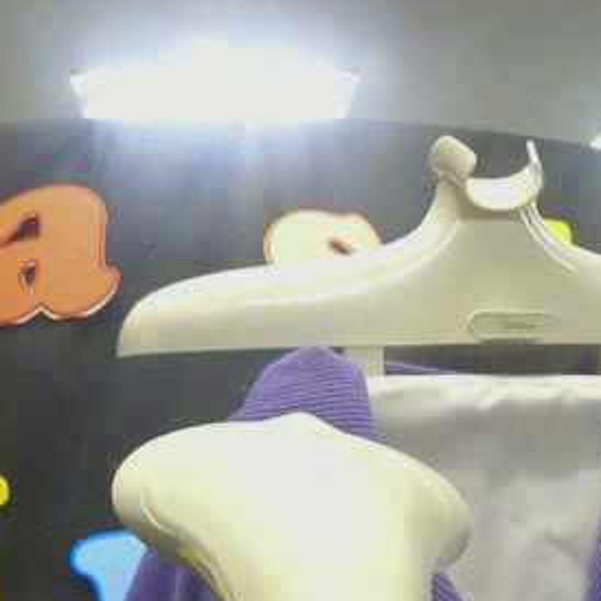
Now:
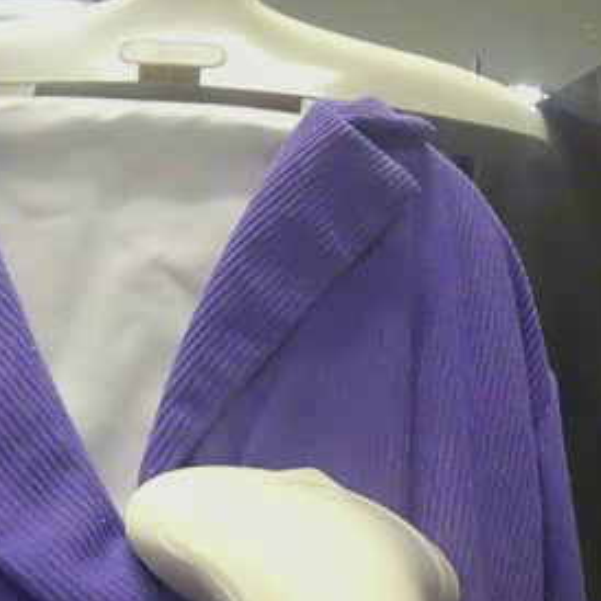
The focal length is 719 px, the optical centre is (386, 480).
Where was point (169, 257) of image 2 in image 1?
[554, 529]
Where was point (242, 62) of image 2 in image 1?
[568, 322]
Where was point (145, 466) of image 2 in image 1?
out of view
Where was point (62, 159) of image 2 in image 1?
[451, 446]
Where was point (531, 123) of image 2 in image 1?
out of view
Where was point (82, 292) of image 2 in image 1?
[499, 560]
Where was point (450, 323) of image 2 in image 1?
out of view
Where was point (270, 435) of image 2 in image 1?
out of view
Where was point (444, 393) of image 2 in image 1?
out of view
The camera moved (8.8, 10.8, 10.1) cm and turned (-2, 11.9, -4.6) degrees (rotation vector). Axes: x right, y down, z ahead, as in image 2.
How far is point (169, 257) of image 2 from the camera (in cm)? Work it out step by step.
Same point in image 1: (554, 529)
Lens distortion: too large to triangulate
Estimated depth ~ 24.0 cm
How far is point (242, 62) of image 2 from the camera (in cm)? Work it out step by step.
Same point in image 1: (568, 322)
Lens distortion: too large to triangulate
Estimated depth ~ 26.9 cm
